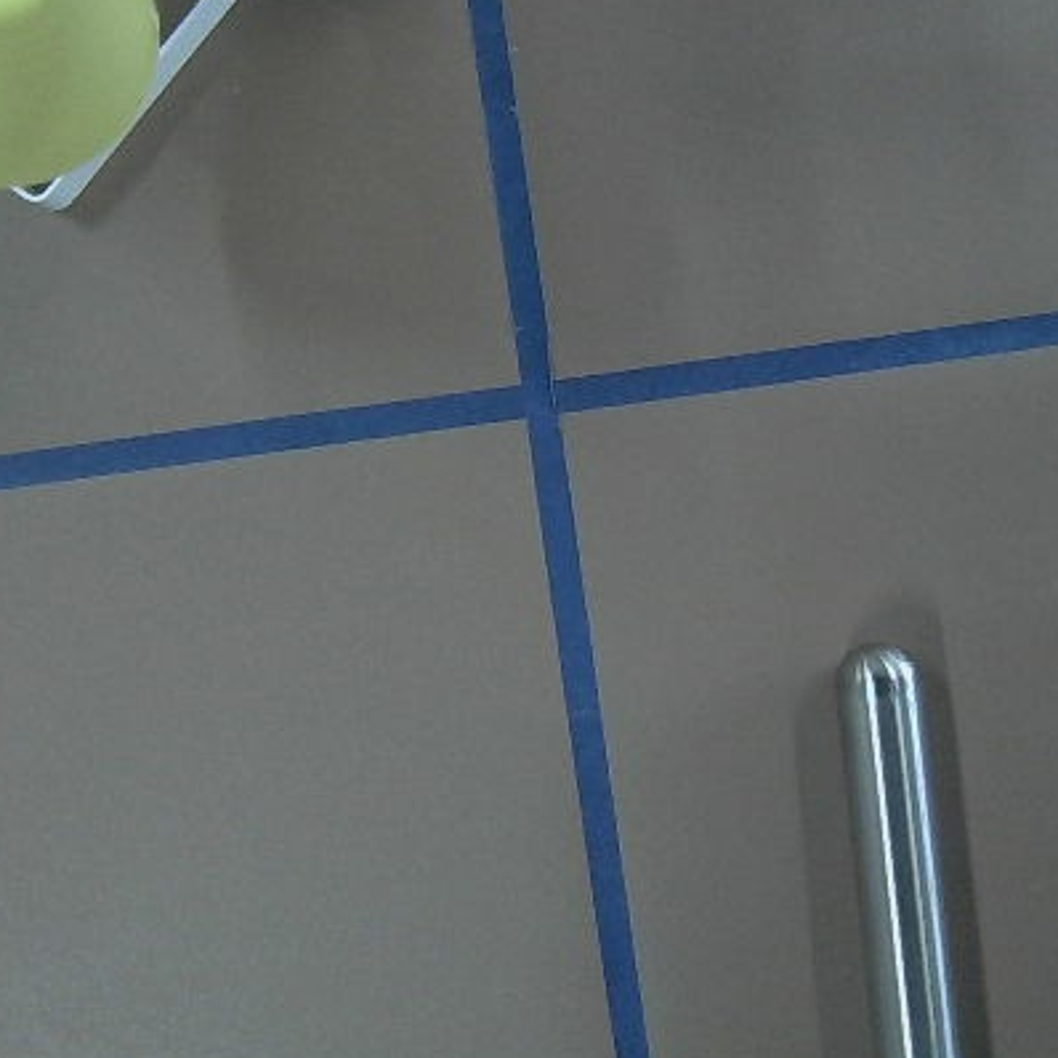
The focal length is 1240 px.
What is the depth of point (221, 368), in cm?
35.5
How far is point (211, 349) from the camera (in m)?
0.355
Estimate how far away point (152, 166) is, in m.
0.352
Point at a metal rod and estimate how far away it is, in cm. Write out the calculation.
Pixel: (878, 679)
Edges: (861, 875), (938, 866)
Size in pixels = √((938 - 861)² + (875 - 866)²) = 78 px
True size ≈ 2.2 cm
Depth = focal length · true size / size in pixels = 1240 · 2.2 / 78 = 35.0 cm
